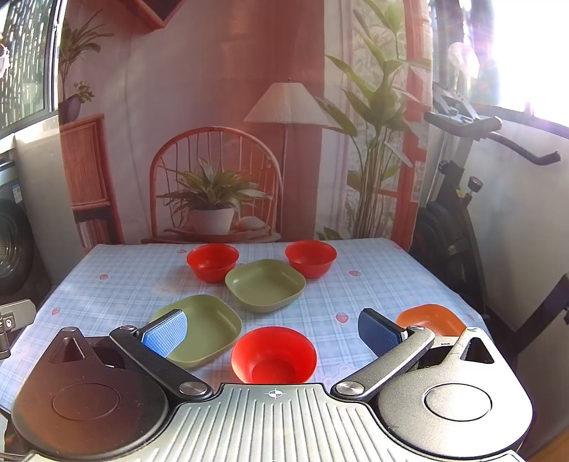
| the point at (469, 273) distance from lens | 72 cm |
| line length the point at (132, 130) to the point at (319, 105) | 56 cm |
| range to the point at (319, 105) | 68 cm |
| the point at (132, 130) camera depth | 66 cm |
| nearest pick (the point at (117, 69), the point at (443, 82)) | the point at (117, 69) |
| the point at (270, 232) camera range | 88 cm |
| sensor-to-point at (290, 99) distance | 67 cm |
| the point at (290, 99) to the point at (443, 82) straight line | 68 cm |
